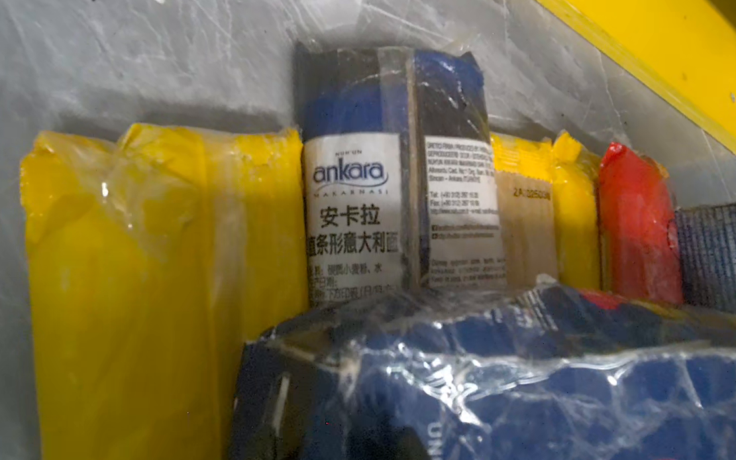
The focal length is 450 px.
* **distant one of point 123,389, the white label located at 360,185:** The white label located at 360,185
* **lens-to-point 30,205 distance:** 10.8 centimeters
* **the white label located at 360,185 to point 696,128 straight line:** 37.5 centimeters
